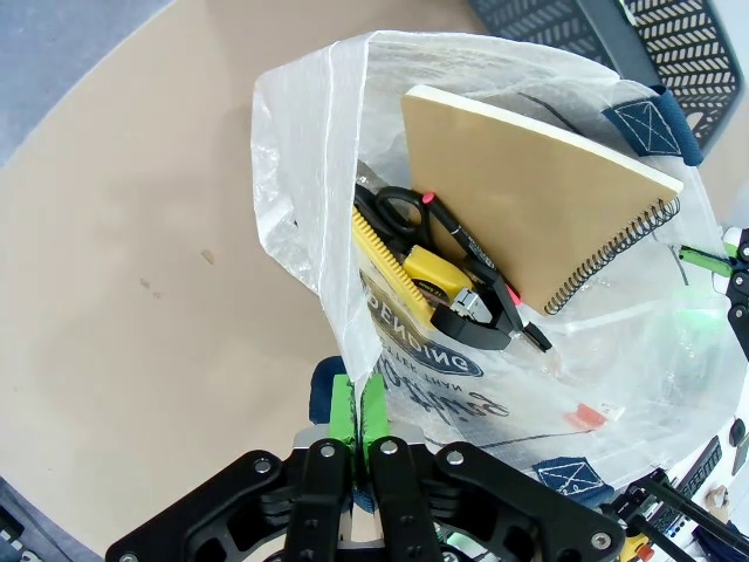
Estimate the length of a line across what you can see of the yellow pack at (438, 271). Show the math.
Actual size ≈ 2.3 cm
Opposite edges: (426, 290), (446, 261)
Size in pixels = √((446 - 426)² + (290 - 261)²) = 35 px
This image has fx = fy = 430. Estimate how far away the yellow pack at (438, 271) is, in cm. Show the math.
Distance from the camera = focal length × actual size / size in pixels = 430 × 2.3 / 35 = 28.3 cm
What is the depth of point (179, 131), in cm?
29.8
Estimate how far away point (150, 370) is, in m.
0.336
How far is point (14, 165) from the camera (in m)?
0.259
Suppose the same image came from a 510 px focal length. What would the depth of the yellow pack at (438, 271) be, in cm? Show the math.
Distance from the camera = focal length × actual size / size in pixels = 510 × 2.3 / 35 = 33.5 cm
